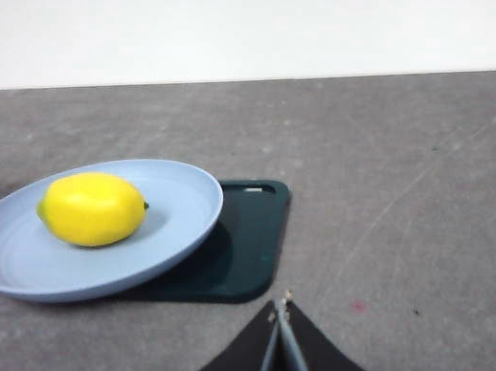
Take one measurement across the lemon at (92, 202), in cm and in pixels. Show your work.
Actual span ≈ 5.8 cm
Edges: (92, 172), (92, 247)
Span in pixels = 247 - 172 = 75 px
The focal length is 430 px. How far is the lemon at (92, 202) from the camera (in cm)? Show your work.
Depth = focal length × actual span / span in pixels = 430 × 5.8 / 75 = 33.3 cm
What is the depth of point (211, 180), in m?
0.379
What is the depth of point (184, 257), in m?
0.311
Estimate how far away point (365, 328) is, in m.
0.273
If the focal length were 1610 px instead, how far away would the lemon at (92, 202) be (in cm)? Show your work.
Depth = focal length × actual span / span in pixels = 1610 × 5.8 / 75 = 124.5 cm
